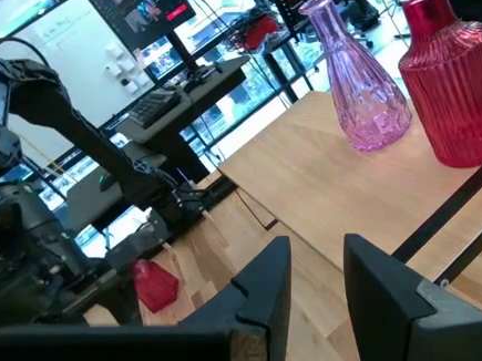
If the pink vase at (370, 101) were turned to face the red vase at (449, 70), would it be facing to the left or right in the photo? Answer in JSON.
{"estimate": "right"}
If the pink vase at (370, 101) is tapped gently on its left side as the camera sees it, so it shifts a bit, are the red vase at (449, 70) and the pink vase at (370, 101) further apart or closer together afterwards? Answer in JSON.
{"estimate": "closer together"}
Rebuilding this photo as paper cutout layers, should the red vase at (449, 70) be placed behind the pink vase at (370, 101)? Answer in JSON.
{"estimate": "no"}
